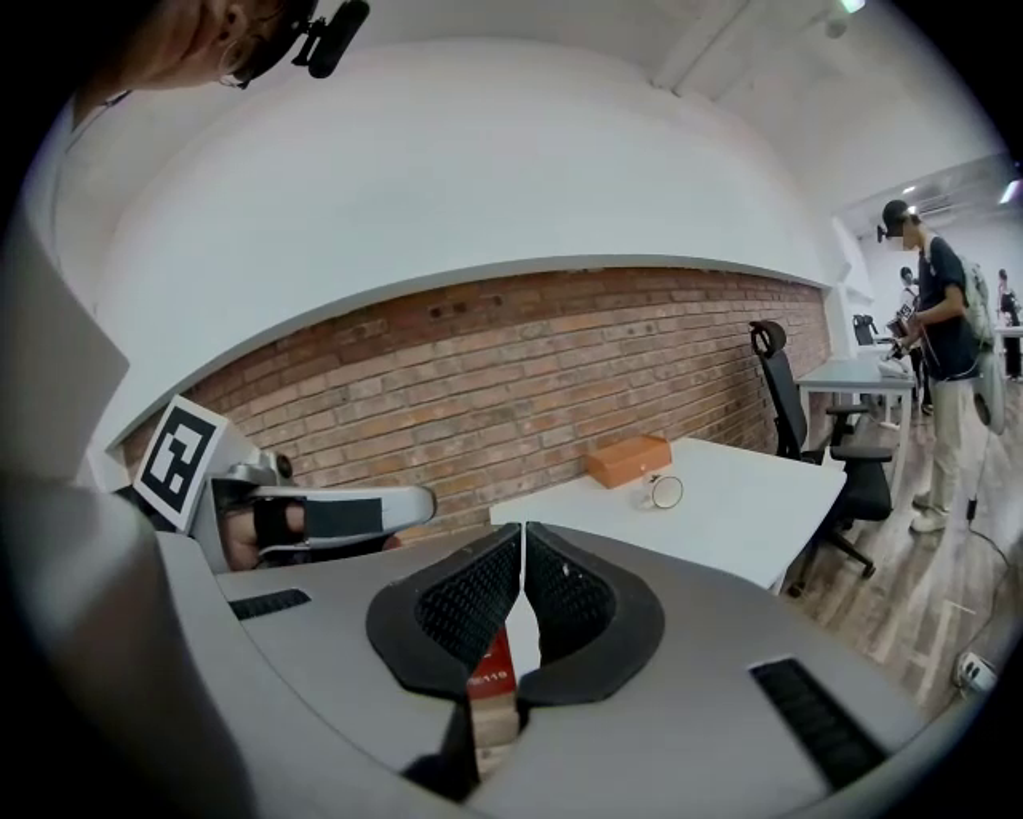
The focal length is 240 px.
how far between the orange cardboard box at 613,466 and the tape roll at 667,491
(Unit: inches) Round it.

7 in

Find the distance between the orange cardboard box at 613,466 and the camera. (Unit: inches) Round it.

26 in

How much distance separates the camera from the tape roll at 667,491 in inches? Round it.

19 in

